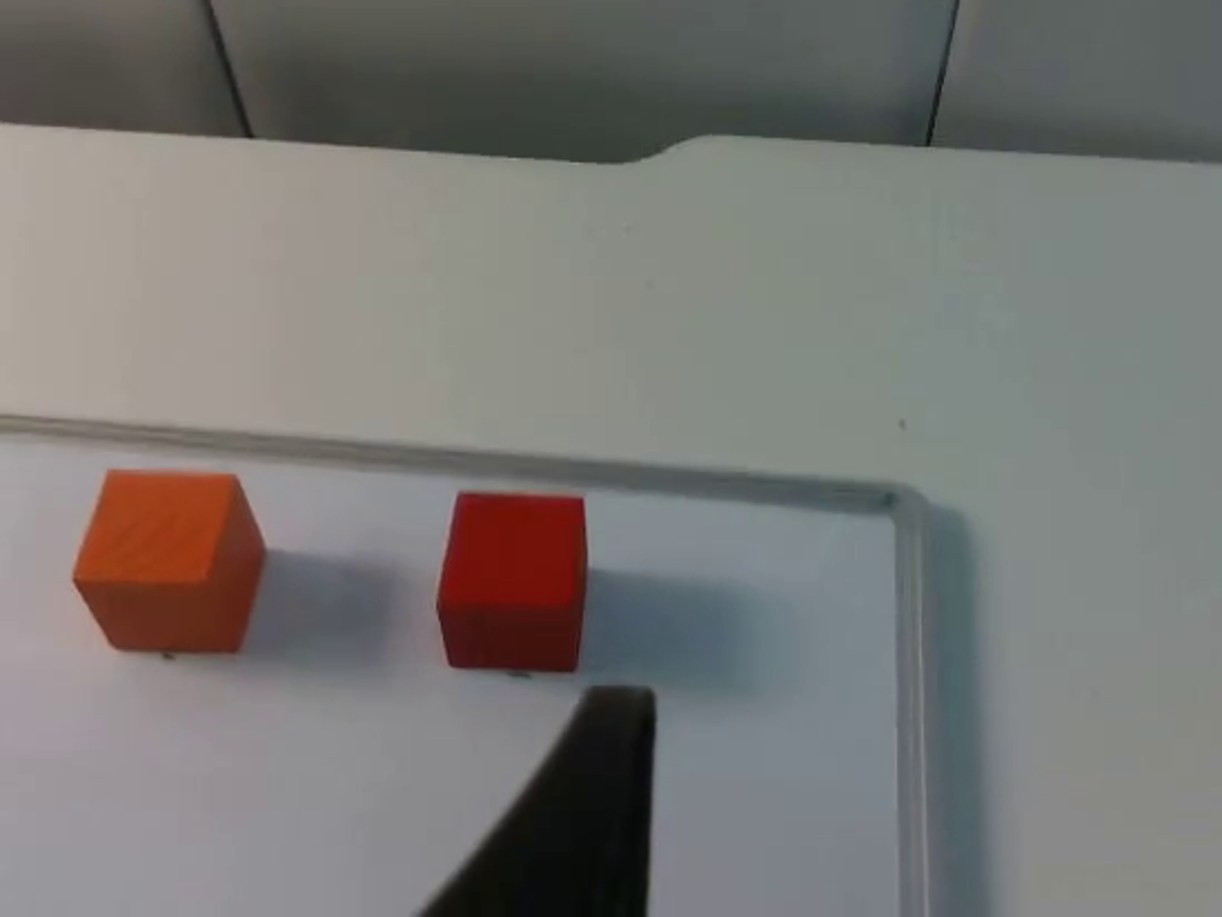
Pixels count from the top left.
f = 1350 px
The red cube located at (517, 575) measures 2.1 inches across.
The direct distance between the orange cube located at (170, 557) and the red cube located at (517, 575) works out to 4.9 inches.
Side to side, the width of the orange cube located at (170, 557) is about 2.8 inches.
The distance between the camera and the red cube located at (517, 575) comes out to 19.6 inches.
